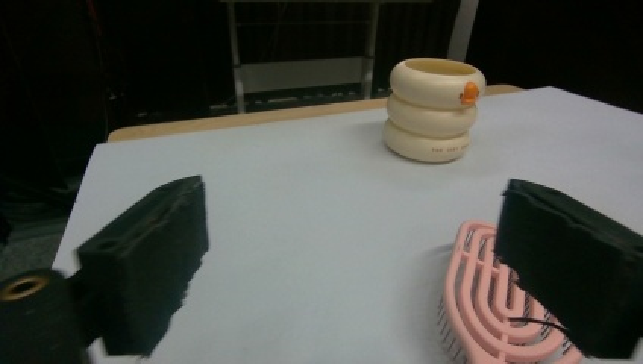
Operator: How far off is pixel x=577, y=114 from whoever took this picture, in cm?
Robot: 53.1 centimeters
Operator: How far off is pixel x=375, y=340 from whoever took this picture, in cm?
Robot: 19.8 centimeters
Operator: How far off is pixel x=498, y=307 from whoever took this picture, in cm?
Robot: 18.0 centimeters
Operator: How far off is pixel x=390, y=20 from whoever took this picture, in cm?
Robot: 183.7 centimeters
